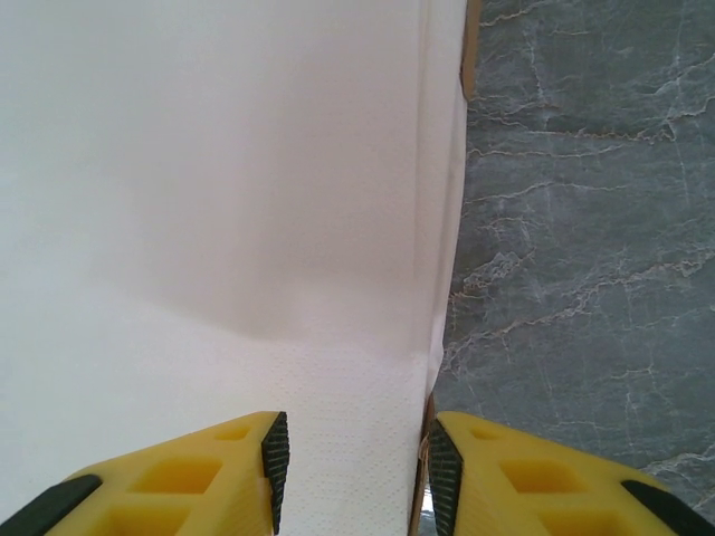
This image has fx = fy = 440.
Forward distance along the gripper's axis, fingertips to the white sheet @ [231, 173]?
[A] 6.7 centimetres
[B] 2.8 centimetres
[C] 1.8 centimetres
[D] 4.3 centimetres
[A]
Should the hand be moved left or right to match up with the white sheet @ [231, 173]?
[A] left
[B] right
[A]
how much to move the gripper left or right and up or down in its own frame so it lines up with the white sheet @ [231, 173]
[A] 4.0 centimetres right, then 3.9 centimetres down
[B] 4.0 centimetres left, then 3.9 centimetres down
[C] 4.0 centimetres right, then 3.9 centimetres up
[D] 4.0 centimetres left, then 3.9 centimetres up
[D]
